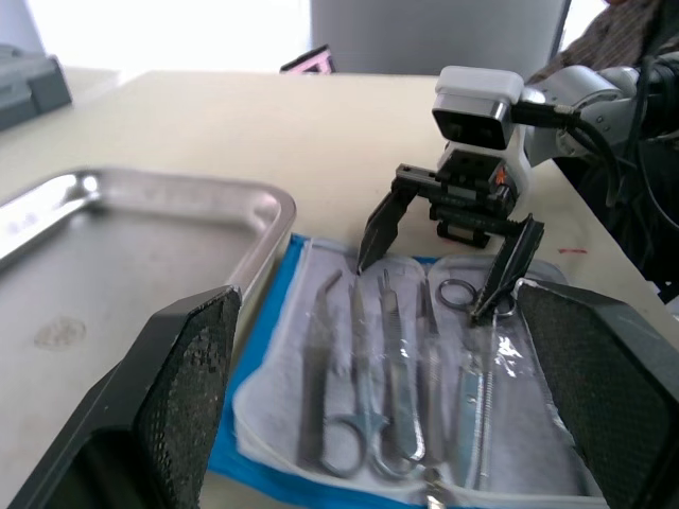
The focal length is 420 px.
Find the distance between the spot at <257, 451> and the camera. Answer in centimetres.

16.9 cm

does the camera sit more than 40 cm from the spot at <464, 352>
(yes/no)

no

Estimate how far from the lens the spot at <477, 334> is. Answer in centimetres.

22.3 cm

